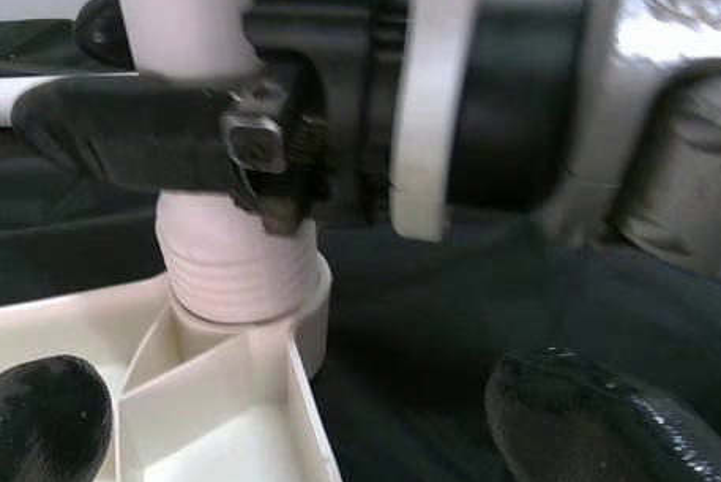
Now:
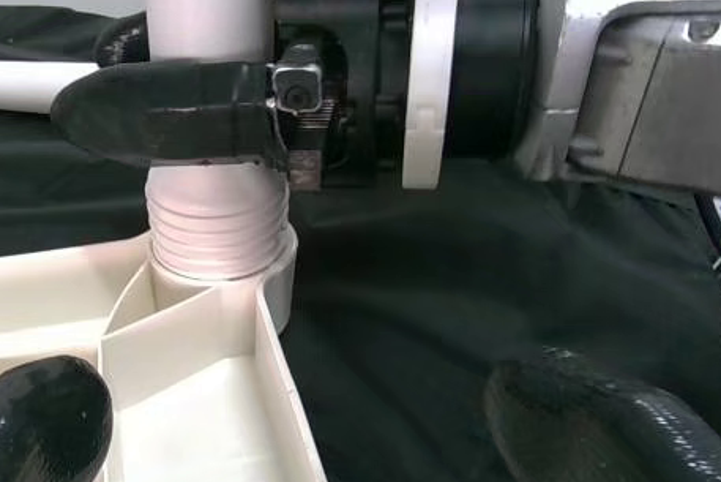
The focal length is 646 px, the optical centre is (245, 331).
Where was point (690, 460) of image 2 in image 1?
on the gripper
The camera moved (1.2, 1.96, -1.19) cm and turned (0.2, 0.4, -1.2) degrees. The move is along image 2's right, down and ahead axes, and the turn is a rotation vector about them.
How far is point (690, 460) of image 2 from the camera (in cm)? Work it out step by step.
Match in image 1: it moves with the camera, so can't triangulate
Depth ≈ 6.5 cm
